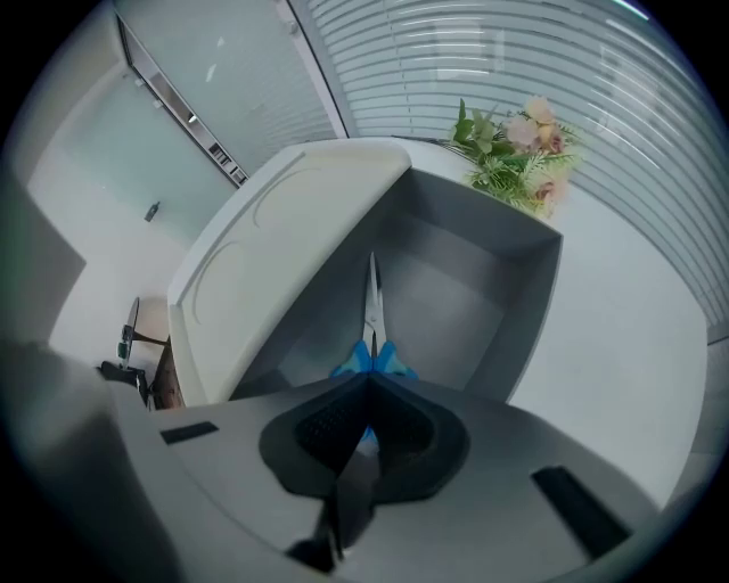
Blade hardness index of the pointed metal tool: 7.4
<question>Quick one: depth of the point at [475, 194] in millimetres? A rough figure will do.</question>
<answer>about 102 mm</answer>
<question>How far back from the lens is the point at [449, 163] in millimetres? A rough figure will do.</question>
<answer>about 198 mm</answer>
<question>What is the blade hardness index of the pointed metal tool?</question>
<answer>7.4</answer>
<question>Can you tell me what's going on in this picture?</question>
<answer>A wide-angle view from a gripper shows blue-handled scissors held over an open grey container on a white table, with flowers and window blinds behind.</answer>
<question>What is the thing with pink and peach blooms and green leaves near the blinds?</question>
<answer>A bunch of flowers</answer>
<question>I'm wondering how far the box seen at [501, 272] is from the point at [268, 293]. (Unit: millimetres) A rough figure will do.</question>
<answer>about 182 mm</answer>
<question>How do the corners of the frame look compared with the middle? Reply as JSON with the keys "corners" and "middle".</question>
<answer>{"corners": "black", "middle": "visible scene"}</answer>
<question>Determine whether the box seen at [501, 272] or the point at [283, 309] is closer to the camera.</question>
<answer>the point at [283, 309]</answer>
